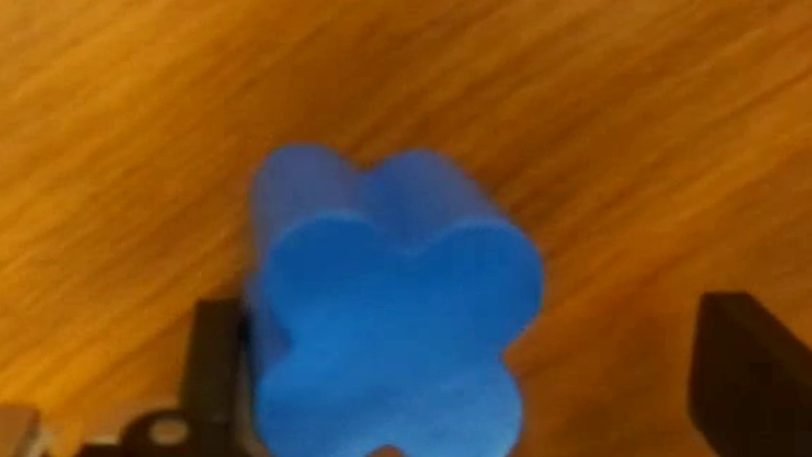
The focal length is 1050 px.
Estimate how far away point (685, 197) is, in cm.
17.4
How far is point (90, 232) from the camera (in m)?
0.171
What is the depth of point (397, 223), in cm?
14.4
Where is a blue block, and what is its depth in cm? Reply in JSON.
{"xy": [394, 339], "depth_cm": 14.0}
